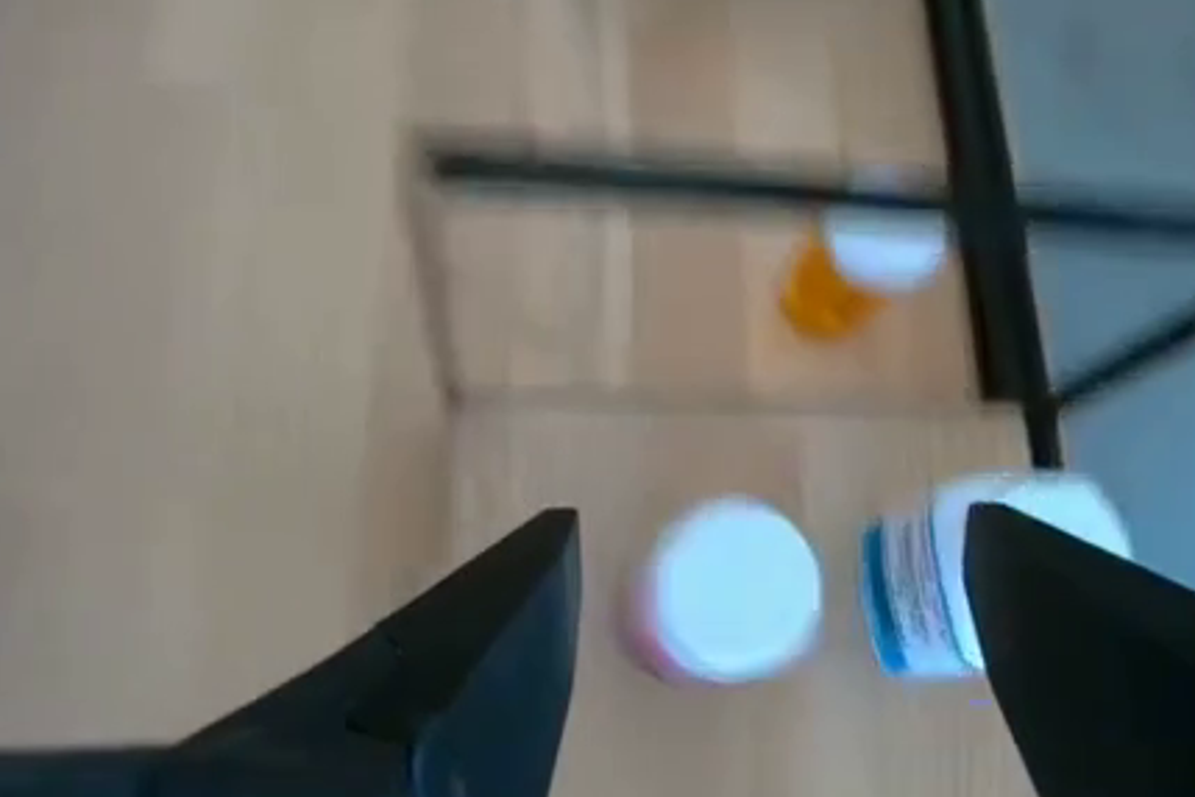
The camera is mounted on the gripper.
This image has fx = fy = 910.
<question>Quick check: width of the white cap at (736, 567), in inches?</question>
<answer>roughly 1.4 inches</answer>
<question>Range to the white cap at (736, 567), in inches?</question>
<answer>About 7.6 inches from the camera.</answer>
